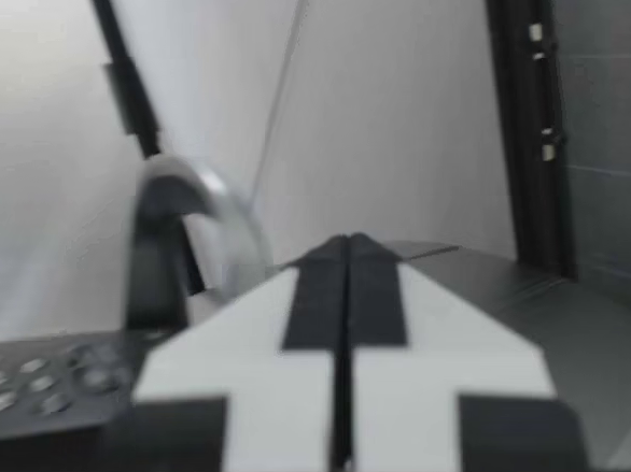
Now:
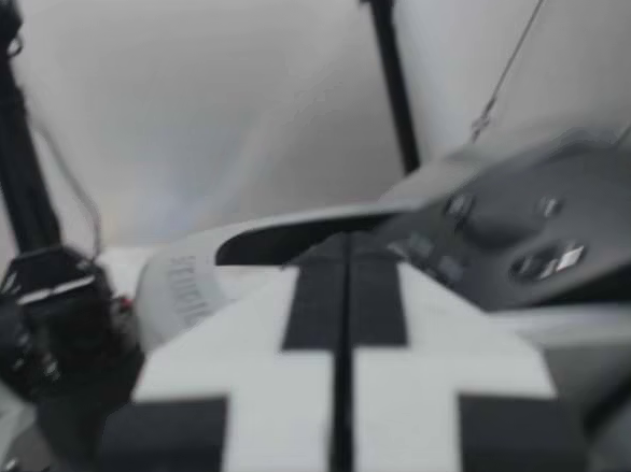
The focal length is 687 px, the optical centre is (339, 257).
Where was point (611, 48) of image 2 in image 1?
[320, 198]
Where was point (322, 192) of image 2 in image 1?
[108, 321]
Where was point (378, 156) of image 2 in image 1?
hidden
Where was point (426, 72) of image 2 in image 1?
hidden
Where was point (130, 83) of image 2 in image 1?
out of view
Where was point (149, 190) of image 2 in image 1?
out of view
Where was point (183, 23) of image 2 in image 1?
out of view
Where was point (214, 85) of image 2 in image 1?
out of view
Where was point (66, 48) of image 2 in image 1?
out of view
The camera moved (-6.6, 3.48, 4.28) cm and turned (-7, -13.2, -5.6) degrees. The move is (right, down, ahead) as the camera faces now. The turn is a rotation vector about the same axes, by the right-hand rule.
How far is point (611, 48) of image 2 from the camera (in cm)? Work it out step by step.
Match in image 1: (320, 198)
Lens distortion: small
With the camera's turn undone = (320, 198) rotated by (7, 13.2, 5.6) degrees = (492, 116)
Shift in x = 492 - 611 = -119 px
Pixels from centre = 492 - 339 = 153 px
Depth = (focal length * move right - pixels from centre * move ahead) / shift = (687 * (-6.6) - 153 * 4.28) / (-119) = (-4534.2 - 654.84) / (-119) = -5189.04 / (-119) = 43.6 cm
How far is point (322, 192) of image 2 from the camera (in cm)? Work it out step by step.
Match in image 1: (108, 321)
Lens distortion: small
With the camera's turn undone = (108, 321) rotated by (7, 13.2, 5.6) degrees = (274, 221)
Shift in x = 274 - 322 = -48 px
Pixels from centre = 274 - 339 = -65 px
Depth = (focal length * move right - pixels from centre * move ahead) / shift = (687 * (-6.6) - (-65) * 4.28) / (-48) = (-4534.2 - (-278.2)) / (-48) = -4256 / (-48) = 88.7 cm
